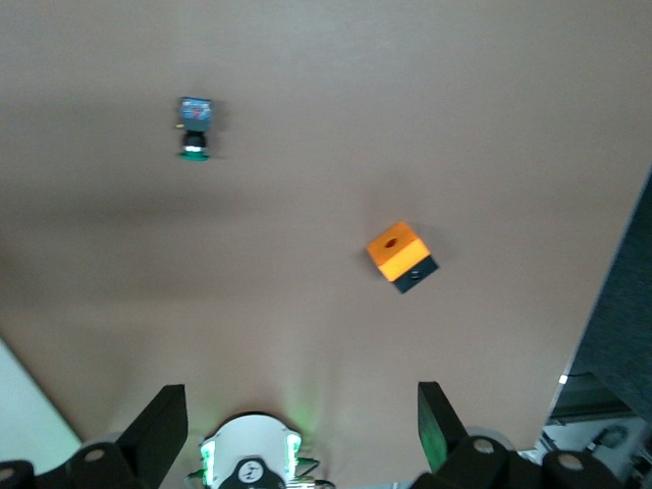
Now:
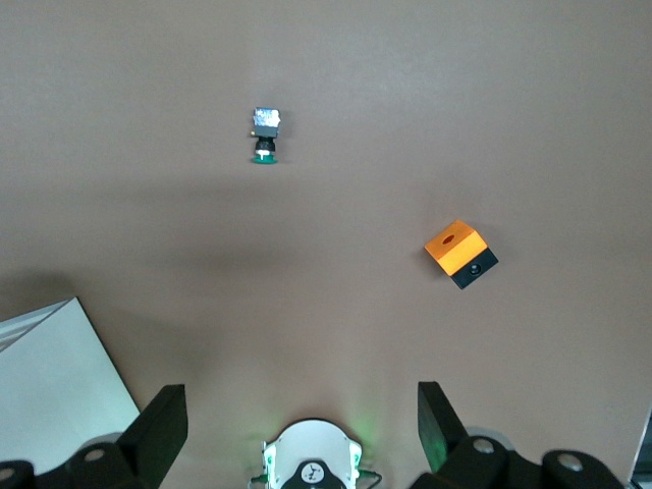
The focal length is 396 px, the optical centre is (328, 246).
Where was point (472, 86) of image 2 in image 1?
[422, 83]
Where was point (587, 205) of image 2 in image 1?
[525, 208]
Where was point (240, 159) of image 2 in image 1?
[165, 153]
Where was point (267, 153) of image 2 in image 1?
[197, 149]
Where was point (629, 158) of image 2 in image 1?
[566, 164]
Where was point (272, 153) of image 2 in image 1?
[203, 149]
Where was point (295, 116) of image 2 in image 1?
[230, 107]
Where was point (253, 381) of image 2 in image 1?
[188, 380]
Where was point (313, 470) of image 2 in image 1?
[251, 468]
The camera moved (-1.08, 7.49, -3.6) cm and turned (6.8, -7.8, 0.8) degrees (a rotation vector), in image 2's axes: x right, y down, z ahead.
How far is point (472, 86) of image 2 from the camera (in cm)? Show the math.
Same point in image 1: (422, 83)
Lens distortion: small
Corrected for the turn = (422, 83) rotated by (-6.8, 7.8, -0.8) degrees = (474, 129)
Shift in y = 129 - 86 = 43 px
Pixels from centre = 129 - 246 = -117 px
Depth = (focal length × move down - pixels from centre × move ahead) / shift = (396 × 7.49 - (-117) × (-3.6)) / 43 = (2966.04 - 421.2) / 43 = 2544.84 / 43 = 59.2 cm
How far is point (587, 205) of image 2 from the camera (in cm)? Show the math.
Same point in image 1: (525, 208)
Lens distortion: small
Corrected for the turn = (525, 208) rotated by (-6.8, 7.8, -0.8) degrees = (596, 251)
Shift in y = 251 - 205 = 46 px
Pixels from centre = 251 - 246 = 5 px
Depth = (focal length × move down - pixels from centre × move ahead) / shift = (396 × 7.49 - 5 × (-3.6)) / 46 = (2966.04 - (-18)) / 46 = 2984.04 / 46 = 64.9 cm
